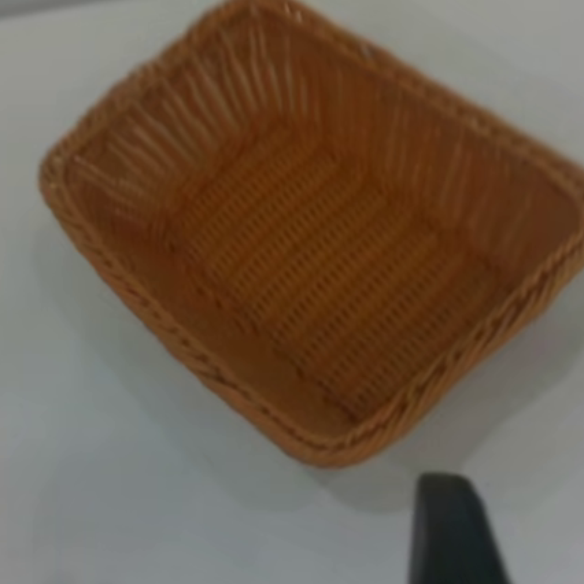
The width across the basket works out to 20.7 cm.
